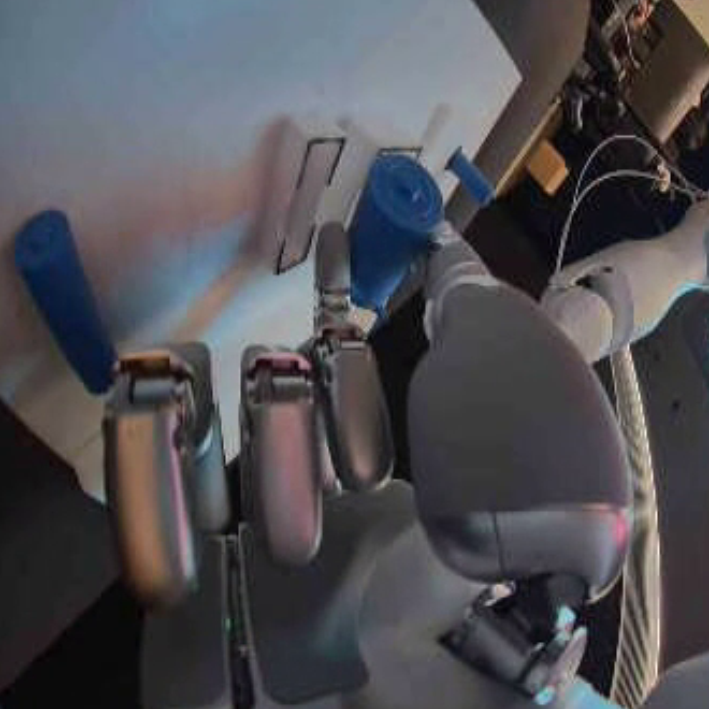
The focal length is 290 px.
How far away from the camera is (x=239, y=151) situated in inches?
3.22

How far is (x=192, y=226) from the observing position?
8.8 cm

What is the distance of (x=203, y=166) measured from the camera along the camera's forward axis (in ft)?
0.247

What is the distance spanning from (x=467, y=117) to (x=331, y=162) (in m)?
0.161

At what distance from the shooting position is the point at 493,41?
131 millimetres

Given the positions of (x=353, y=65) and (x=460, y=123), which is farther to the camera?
(x=460, y=123)

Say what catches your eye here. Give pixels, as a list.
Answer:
- short blue cylinder [394, 222]

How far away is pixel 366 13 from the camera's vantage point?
72 mm

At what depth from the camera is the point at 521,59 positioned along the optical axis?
0.180 metres

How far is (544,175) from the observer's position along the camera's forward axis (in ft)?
4.888

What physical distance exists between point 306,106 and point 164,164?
0.052 metres

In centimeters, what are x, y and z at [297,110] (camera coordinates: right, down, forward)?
(-2.2, -6.8, 8.6)

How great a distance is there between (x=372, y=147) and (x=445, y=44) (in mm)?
71

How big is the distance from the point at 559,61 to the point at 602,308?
1.024 feet

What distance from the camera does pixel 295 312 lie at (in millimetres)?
203

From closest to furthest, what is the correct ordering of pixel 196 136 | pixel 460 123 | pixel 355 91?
1. pixel 196 136
2. pixel 355 91
3. pixel 460 123

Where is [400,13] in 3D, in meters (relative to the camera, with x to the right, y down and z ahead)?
(0.015, -0.105, 0.079)
